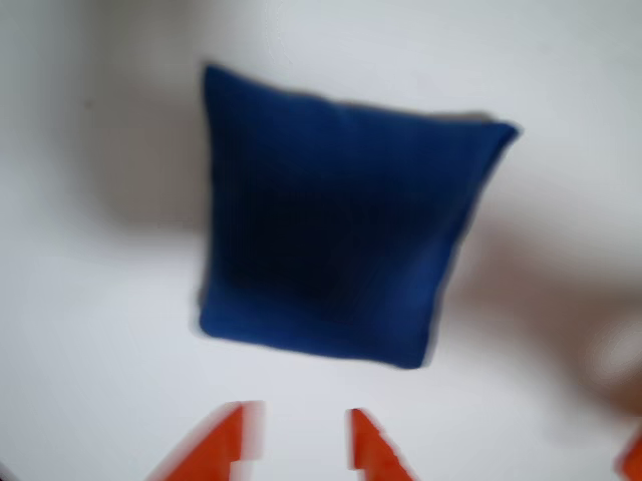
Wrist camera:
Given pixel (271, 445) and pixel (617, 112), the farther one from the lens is pixel (271, 445).
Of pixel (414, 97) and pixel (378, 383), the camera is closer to pixel (414, 97).
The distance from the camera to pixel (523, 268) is 16 cm.
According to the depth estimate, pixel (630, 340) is 18 cm from the camera.
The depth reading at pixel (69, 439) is 21 cm.
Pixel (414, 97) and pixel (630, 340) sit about 17 cm from each other.
